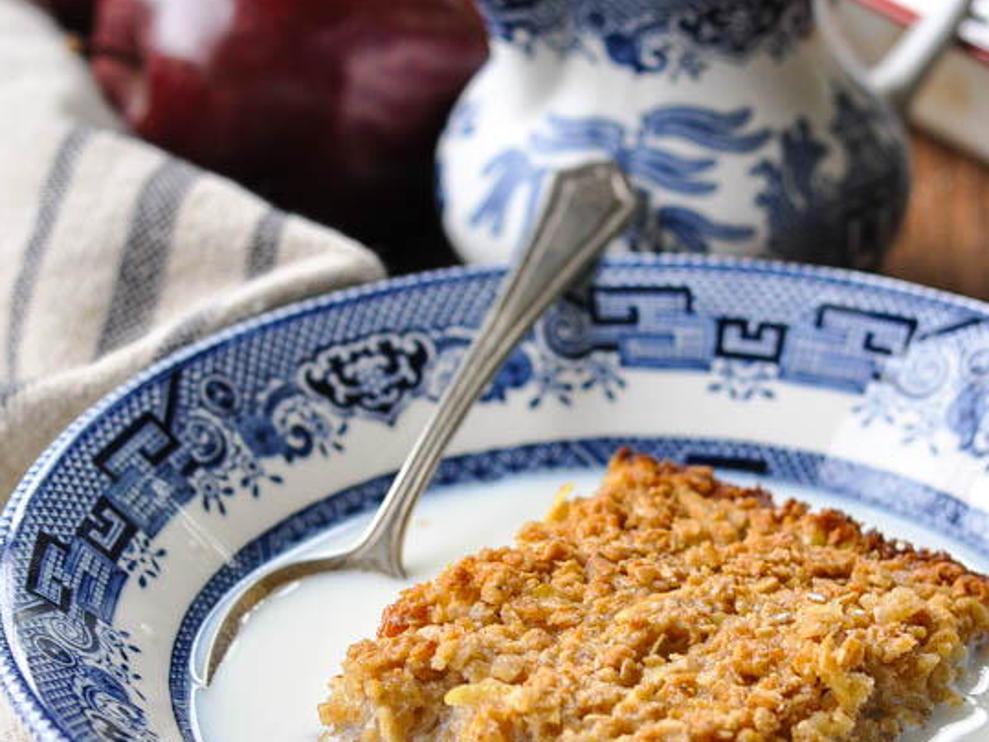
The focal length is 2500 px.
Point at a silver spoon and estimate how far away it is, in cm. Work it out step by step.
Location: (509, 320)
Opposite edges: (208, 684), (619, 169)
Apparent span = √((619 − 208)² + (684 − 169)²) = 659 px
Real span ≈ 11.0 cm
Depth = focal length × real span / apparent span = 2500 × 11.0 / 659 = 41.7 cm
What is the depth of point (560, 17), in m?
0.437
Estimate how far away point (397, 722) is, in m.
0.342
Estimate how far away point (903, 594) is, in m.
0.357
